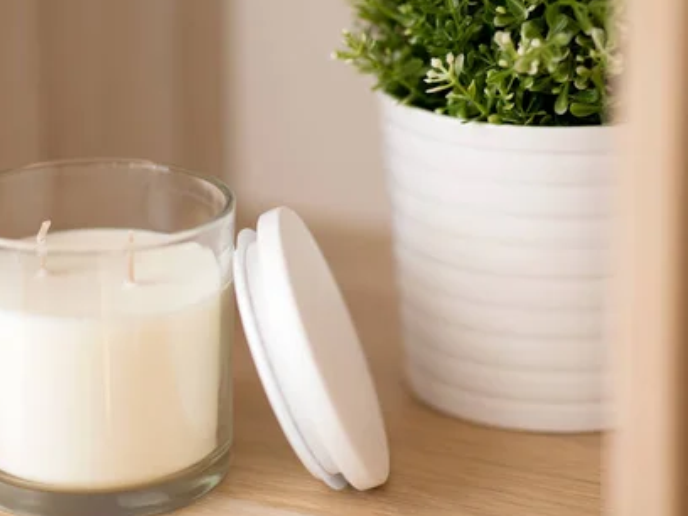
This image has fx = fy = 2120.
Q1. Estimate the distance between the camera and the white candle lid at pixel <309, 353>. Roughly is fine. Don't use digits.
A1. Sixty-eight centimetres.

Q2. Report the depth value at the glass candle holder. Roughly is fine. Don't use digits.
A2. Sixty-seven centimetres.

